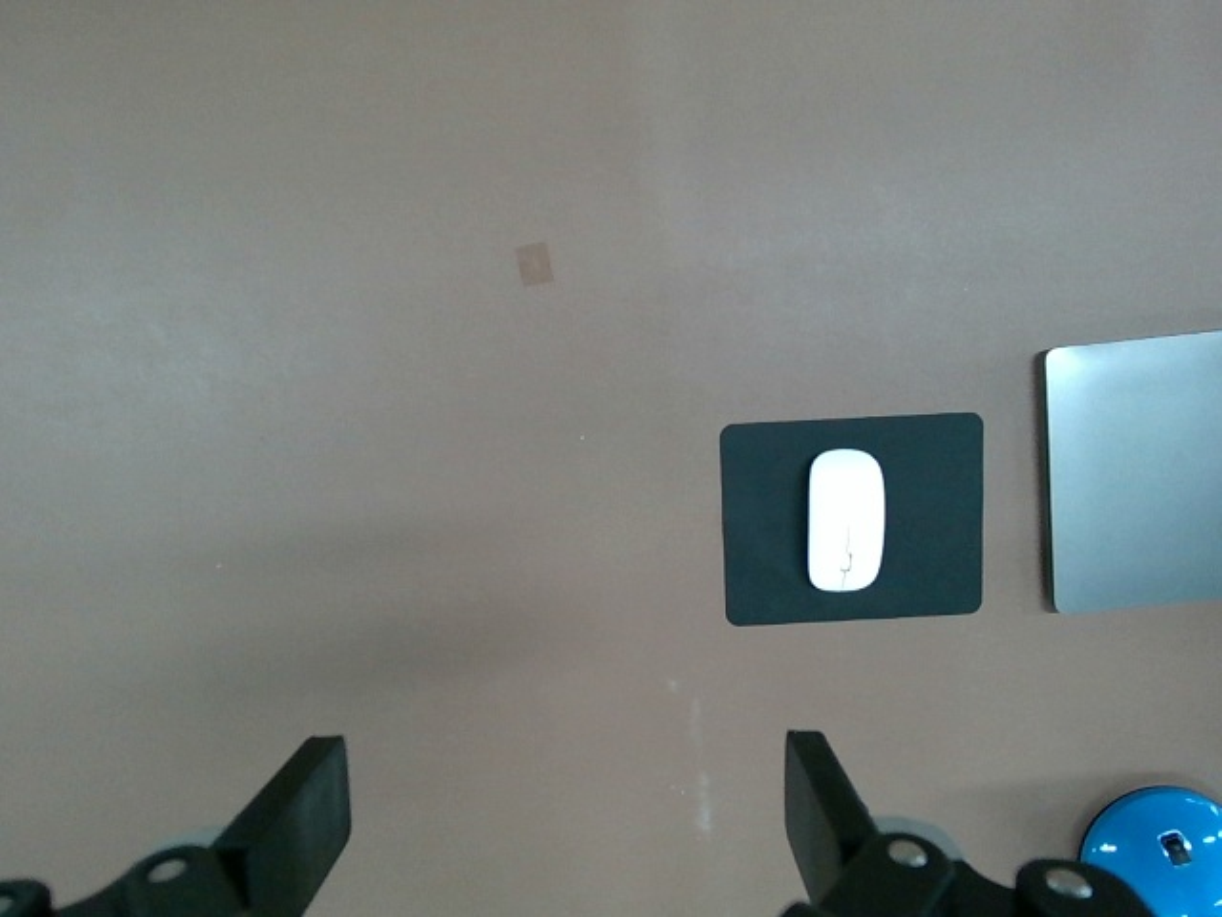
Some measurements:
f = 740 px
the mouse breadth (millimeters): 60
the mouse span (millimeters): 111
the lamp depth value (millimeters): 597
